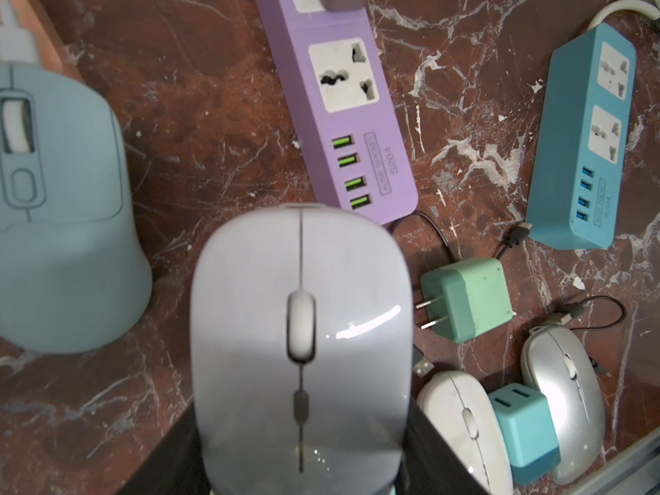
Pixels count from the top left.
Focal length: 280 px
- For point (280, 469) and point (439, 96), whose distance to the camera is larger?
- Point (439, 96)
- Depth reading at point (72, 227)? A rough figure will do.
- 90 mm
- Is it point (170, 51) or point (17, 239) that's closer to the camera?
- Point (17, 239)
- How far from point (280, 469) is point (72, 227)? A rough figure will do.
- 100 mm
